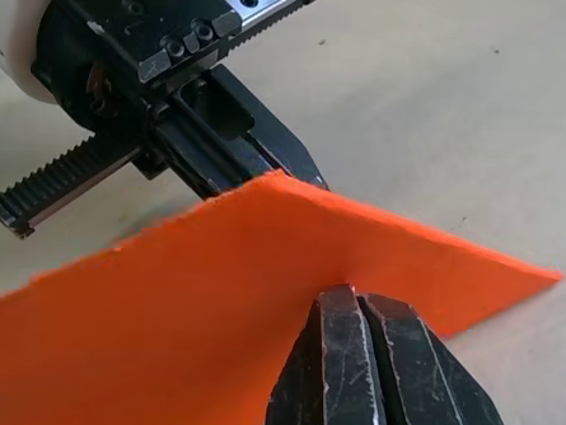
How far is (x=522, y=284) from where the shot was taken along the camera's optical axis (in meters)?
0.126

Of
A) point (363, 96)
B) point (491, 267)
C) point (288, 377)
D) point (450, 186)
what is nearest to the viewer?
point (288, 377)

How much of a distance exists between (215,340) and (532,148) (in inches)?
5.34

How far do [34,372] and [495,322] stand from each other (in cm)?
10.9

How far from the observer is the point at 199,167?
0.131 meters

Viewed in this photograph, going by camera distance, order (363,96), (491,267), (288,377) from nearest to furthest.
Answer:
(288,377), (491,267), (363,96)

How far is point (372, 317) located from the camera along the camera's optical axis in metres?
0.082

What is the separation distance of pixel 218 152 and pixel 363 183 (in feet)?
0.208

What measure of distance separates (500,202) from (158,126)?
10.8cm

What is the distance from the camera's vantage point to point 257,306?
9.5 cm

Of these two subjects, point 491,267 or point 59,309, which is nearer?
point 59,309

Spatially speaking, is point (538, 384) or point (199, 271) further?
point (538, 384)

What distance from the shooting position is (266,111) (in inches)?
5.87

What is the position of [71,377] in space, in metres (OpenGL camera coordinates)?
(-0.038, -0.030, -0.091)

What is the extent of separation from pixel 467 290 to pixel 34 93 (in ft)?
0.432

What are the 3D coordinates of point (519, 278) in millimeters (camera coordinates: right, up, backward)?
(62, -17, -124)

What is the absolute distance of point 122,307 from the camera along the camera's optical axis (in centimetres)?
8.4

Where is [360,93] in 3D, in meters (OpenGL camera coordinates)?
(0.033, 0.050, -0.213)

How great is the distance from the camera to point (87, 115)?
14.6cm

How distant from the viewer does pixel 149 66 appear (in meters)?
0.120

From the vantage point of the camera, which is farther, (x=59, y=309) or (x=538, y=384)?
(x=538, y=384)

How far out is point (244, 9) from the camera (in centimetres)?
13.6

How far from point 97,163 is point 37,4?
4.1 centimetres
